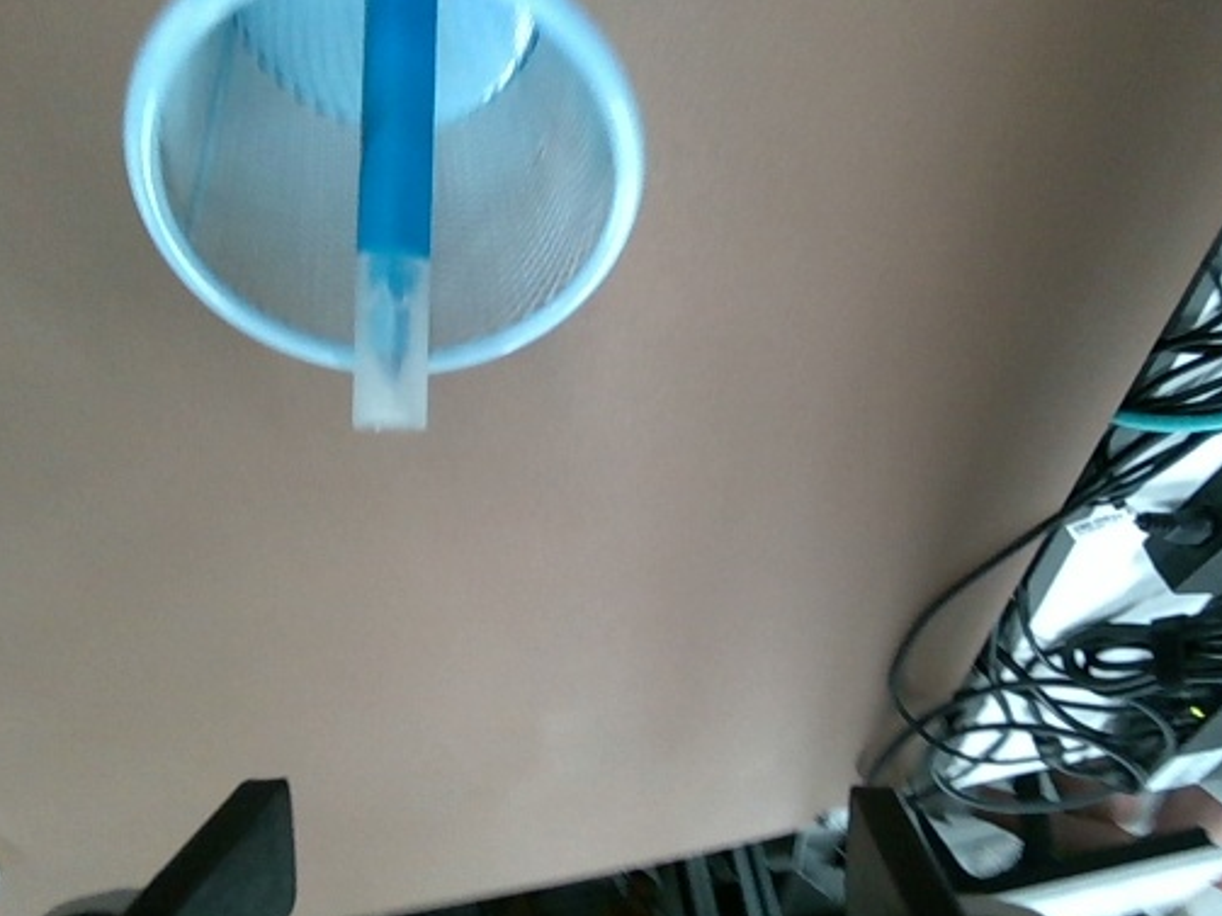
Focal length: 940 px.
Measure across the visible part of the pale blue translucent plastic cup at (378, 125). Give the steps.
True size ~ 8.6 cm
Edge pixels: (127, 125), (637, 125)
Size in pixels = 637 - 127 = 510 px
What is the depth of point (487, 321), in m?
0.206
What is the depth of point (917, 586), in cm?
51.9
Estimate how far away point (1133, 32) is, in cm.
28.4
